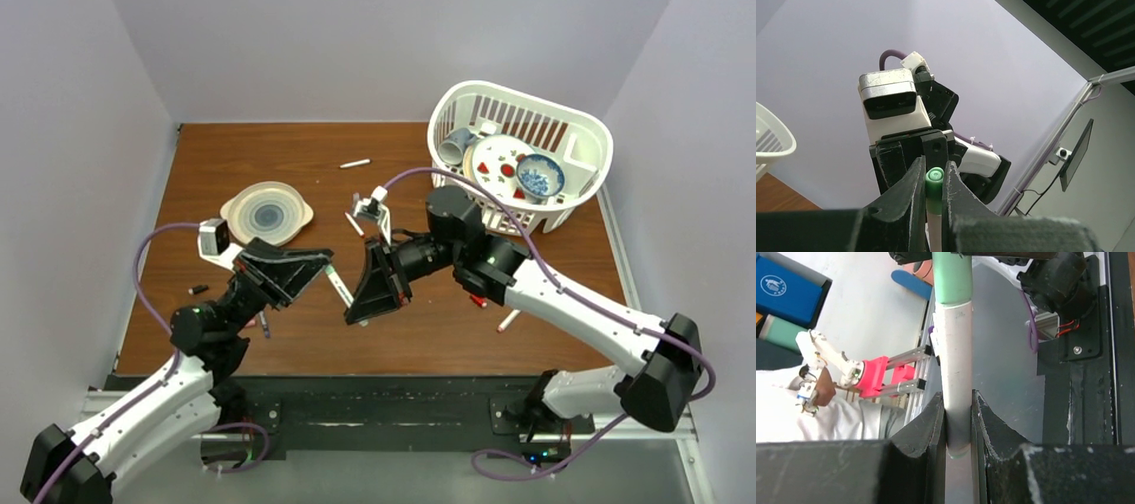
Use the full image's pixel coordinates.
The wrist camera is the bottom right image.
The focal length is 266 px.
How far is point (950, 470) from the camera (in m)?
0.562
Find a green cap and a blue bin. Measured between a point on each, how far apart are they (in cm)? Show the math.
Green cap: pixel (950, 256), depth ≈ 7.7 cm
Blue bin: pixel (782, 290), depth ≈ 193.1 cm
Gap in the image plane ≈ 141.5 cm
Depth gap = 193.1 - 7.7 = 185.4 cm
Distance = sqrt(gap in the image plane^2 + depth gap^2) = sqrt(141.5^2 + 185.4^2) = 233.2 cm
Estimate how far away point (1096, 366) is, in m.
0.411
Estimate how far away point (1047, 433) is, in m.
0.433
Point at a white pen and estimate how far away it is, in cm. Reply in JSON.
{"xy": [958, 356], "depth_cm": 9.9}
